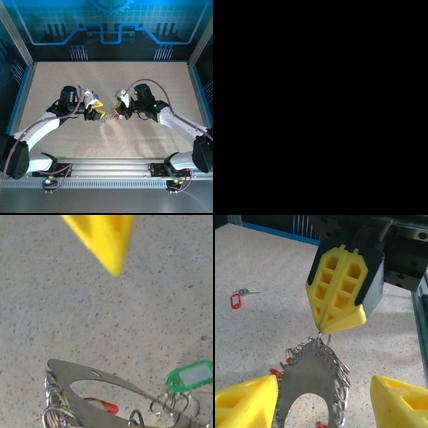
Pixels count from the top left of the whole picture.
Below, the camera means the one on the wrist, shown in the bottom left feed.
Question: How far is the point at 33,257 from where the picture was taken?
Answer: 41.2 centimeters

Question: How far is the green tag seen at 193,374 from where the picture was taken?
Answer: 27.7 centimeters

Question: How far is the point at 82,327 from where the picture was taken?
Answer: 33.5 centimeters

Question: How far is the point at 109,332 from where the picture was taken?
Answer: 32.4 centimeters

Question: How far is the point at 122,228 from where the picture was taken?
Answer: 10.7 centimeters

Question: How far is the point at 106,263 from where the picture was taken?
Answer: 12.2 centimeters

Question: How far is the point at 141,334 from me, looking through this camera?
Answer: 31.2 centimeters

